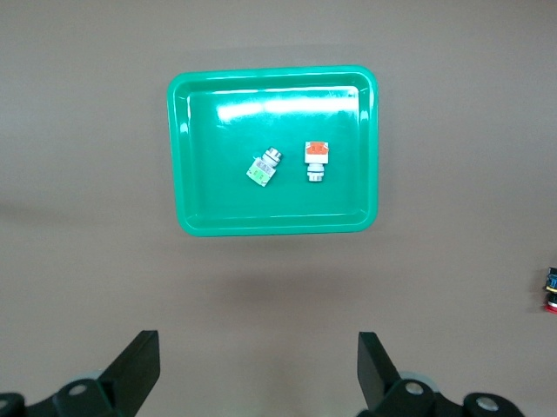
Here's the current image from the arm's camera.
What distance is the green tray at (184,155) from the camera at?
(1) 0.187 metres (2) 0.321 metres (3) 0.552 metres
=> (3)
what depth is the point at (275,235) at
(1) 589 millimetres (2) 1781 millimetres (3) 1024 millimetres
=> (1)
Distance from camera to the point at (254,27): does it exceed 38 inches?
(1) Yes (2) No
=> (2)
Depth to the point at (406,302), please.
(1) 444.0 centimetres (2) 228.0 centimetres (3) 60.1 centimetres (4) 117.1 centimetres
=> (3)
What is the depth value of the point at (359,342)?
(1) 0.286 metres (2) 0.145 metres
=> (2)
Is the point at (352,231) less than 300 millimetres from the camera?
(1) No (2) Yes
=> (1)
